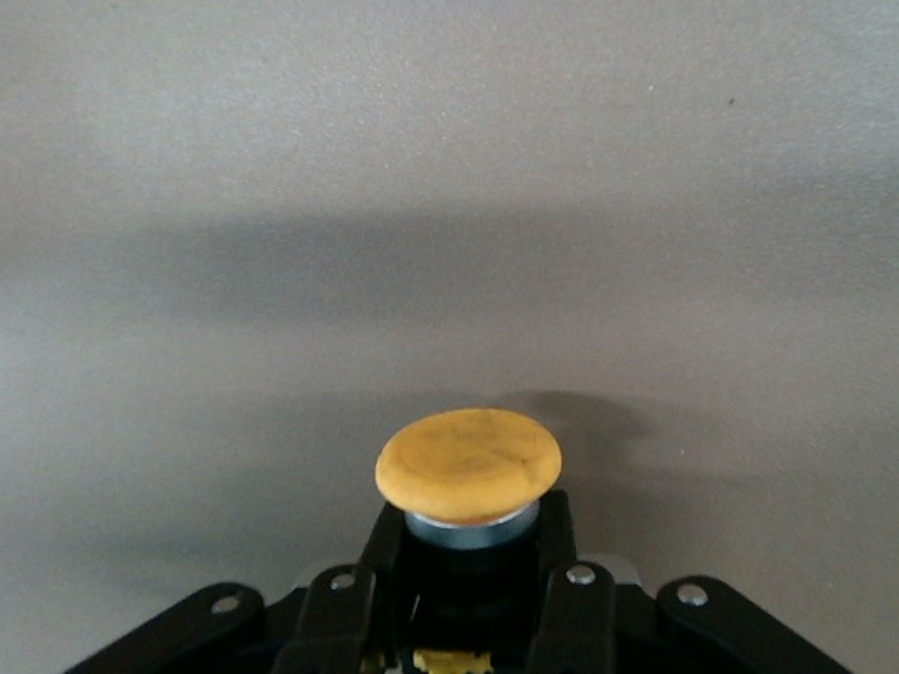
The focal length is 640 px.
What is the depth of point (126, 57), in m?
0.175
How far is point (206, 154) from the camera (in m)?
0.175
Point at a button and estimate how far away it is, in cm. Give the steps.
Pixel: (469, 464)
Endpoints: (376, 466), (562, 466)
Size in pixels = 562 - 376 = 186 px
Real size ≈ 3.9 cm
Depth = focal length · real size / size in pixels = 640 · 3.9 / 186 = 13.4 cm
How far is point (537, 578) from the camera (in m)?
0.136
